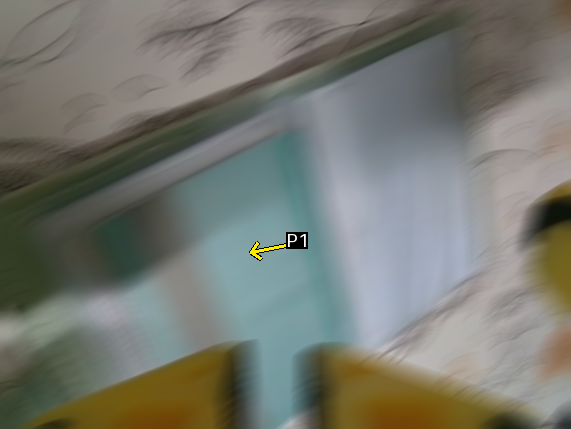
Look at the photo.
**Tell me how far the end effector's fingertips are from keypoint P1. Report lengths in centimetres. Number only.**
4.2

